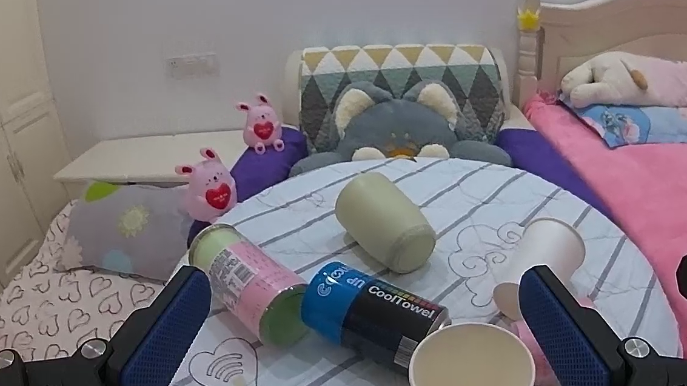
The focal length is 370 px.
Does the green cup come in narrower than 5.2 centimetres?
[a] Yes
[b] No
b
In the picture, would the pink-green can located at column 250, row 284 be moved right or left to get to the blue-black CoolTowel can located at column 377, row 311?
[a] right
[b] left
a
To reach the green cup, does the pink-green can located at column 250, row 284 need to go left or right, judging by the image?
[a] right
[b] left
a
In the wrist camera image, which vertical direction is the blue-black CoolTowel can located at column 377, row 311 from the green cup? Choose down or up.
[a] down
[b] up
a
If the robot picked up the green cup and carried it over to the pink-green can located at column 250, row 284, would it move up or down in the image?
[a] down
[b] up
a
